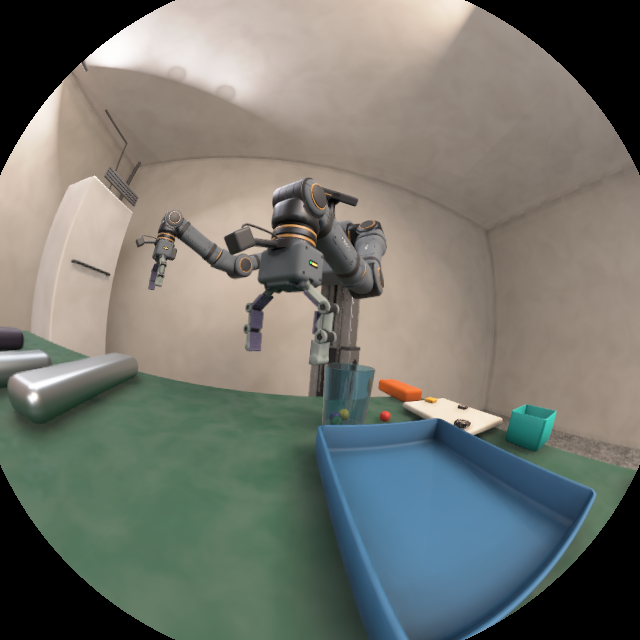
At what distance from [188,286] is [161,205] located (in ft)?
3.736

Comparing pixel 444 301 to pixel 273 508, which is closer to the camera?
pixel 273 508

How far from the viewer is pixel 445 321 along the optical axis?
7.528 ft

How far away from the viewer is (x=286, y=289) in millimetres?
278

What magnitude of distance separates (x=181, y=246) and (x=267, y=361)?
1469 millimetres

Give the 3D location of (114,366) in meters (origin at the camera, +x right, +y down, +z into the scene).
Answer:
(-0.335, 0.076, 0.223)

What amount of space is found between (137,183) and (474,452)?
11.542 ft

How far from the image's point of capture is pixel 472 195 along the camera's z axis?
1975 mm

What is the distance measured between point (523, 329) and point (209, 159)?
4.695 metres

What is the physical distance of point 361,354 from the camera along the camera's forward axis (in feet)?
6.726

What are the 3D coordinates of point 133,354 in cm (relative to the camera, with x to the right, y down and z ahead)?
(-194.1, 35.9, 158.0)

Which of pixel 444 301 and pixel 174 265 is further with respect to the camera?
pixel 444 301

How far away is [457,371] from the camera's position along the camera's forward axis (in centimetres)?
230.7

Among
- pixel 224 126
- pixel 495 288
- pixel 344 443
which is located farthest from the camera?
pixel 495 288

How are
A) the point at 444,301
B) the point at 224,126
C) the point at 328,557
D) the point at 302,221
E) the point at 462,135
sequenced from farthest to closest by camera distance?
the point at 444,301, the point at 224,126, the point at 462,135, the point at 302,221, the point at 328,557

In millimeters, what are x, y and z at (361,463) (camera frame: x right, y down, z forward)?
(41, 142, 174)

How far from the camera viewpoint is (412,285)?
2218 mm

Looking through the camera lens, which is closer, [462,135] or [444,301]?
[462,135]

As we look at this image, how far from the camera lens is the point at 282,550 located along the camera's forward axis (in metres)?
0.068

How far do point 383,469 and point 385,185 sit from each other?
2914mm

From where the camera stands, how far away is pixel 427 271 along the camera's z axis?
2.278m

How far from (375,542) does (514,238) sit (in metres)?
3.802

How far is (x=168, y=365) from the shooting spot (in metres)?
1.667
